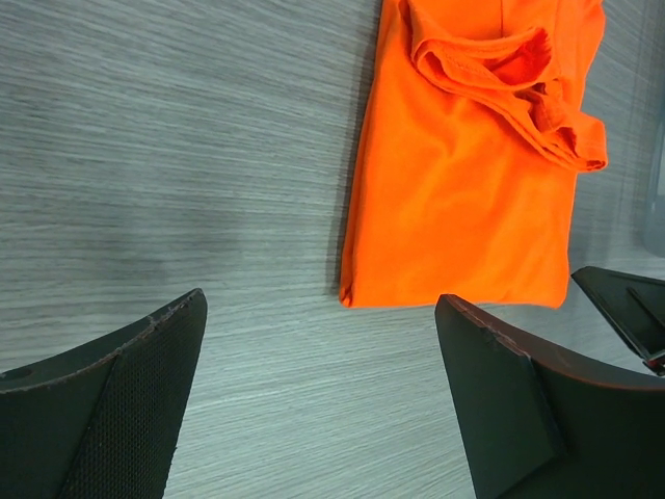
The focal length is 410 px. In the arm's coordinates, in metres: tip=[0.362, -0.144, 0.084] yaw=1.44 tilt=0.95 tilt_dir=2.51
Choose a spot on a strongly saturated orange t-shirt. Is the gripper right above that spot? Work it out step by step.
Strongly saturated orange t-shirt: pixel (479, 139)
Where the gripper would land: (248, 278)
Error right in the image ≈ 0.154 m
Error up in the image ≈ 0.082 m
Image right, in the arm's axes = (cos(yaw), sin(yaw)) = (cos(1.44), sin(1.44)) = (0.130, 0.991)
Image up, in the arm's axes = (-sin(yaw), cos(yaw)) = (-0.991, 0.130)
Move = error right × image right + error up × image up = 0.154 × (0.130, 0.991) + 0.082 × (-0.991, 0.130) = (-0.061, 0.163) m
New position = tip + move = (0.362, -0.144) + (-0.061, 0.163) = (0.301, 0.019) m
Distance to move = √((-0.061)² + 0.163²) = 0.174 m
Lined up (within 0.02 m)? 0.174 ≥ 0.02, so no
